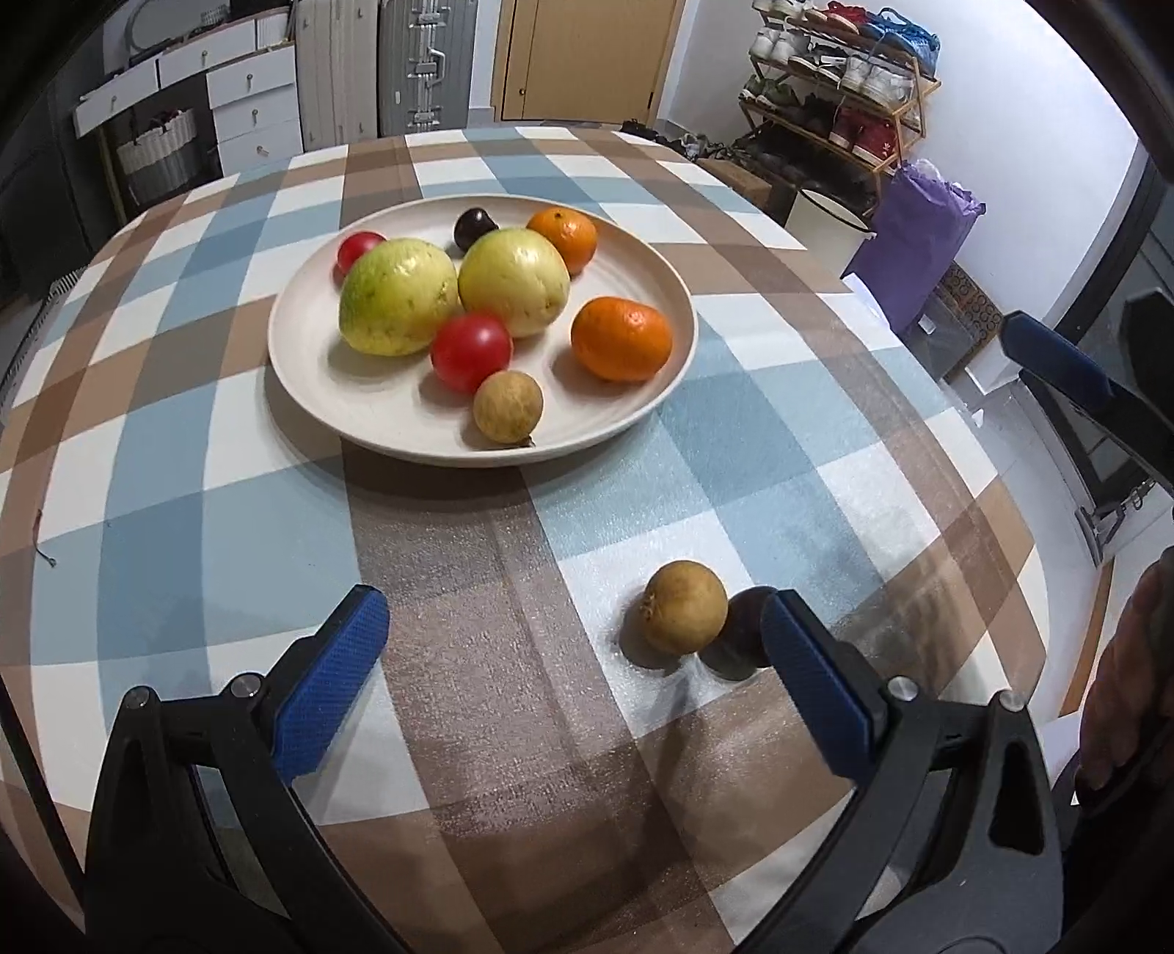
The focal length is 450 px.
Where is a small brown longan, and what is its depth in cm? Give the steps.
Location: (507, 406)
Edge pixels: (487, 438), (527, 375)
Span in the image = √((527 - 487)² + (438 - 375)²) = 75 px
Actual span ≈ 2.6 cm
Depth = focal length × actual span / span in the image = 450 × 2.6 / 75 = 15.6 cm
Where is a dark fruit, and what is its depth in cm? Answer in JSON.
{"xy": [742, 646], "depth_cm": 12.4}
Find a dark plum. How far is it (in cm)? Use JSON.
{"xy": [473, 227], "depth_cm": 22.1}
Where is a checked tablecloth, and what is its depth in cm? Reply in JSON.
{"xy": [219, 478], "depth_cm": 14.0}
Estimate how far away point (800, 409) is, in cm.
21.3
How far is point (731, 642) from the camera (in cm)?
12.6
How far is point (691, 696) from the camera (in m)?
0.13
